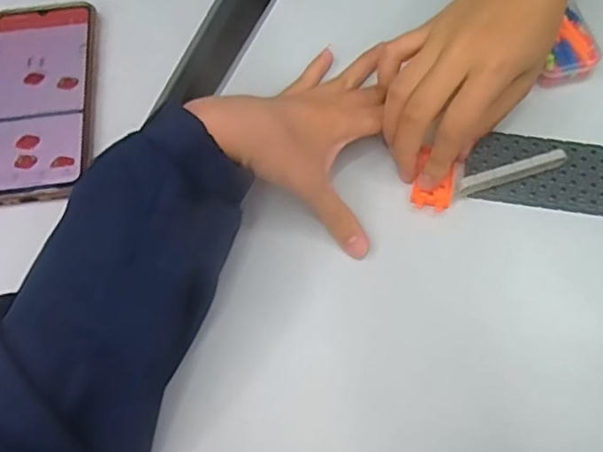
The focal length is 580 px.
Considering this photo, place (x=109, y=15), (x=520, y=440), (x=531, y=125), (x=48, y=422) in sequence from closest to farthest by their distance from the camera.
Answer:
(x=48, y=422) < (x=520, y=440) < (x=531, y=125) < (x=109, y=15)

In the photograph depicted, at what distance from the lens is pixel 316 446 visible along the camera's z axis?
0.33 m

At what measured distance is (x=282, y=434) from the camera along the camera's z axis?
330mm

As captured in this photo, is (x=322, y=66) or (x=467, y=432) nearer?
(x=467, y=432)

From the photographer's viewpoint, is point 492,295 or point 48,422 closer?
point 48,422

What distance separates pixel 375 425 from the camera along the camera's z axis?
0.33 metres

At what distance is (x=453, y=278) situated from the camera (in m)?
0.36

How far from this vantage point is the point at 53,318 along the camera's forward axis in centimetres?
29.4

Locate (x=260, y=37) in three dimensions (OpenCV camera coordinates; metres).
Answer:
(-0.031, -0.143, 0.449)

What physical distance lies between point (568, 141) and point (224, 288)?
0.25 metres

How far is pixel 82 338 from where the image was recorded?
0.29 m

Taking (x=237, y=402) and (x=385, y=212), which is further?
(x=385, y=212)

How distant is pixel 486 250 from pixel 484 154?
67 millimetres

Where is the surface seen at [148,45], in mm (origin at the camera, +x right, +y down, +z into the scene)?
(-156, -185, 615)

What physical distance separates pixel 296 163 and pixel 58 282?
0.14 metres

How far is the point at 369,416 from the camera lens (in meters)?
0.33

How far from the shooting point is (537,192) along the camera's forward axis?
14.44 inches

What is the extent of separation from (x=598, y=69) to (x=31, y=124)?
0.40 meters

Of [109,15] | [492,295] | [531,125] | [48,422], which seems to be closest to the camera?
[48,422]

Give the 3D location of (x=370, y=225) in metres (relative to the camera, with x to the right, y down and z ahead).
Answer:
(0.045, 0.000, 0.368)

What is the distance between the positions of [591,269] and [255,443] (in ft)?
0.74

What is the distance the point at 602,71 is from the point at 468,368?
0.786ft

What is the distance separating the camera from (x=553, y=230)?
14.08 inches
